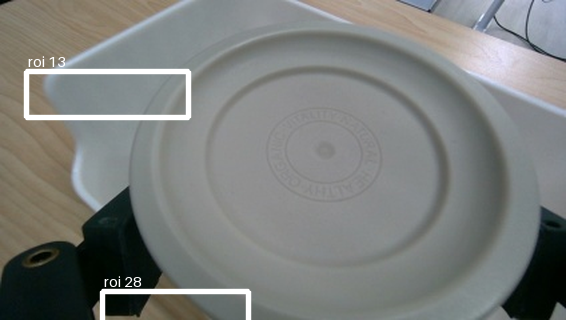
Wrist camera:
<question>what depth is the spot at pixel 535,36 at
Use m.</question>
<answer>1.646 m.</answer>
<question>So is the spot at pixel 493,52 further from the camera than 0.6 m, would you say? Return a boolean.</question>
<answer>False</answer>
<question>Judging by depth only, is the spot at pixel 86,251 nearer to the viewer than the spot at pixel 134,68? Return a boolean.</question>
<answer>True</answer>
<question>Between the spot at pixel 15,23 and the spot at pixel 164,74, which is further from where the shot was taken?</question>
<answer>The spot at pixel 15,23.</answer>
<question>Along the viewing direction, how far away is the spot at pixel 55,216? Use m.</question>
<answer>0.179 m.</answer>
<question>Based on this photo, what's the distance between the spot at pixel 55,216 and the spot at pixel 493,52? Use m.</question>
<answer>0.428 m.</answer>
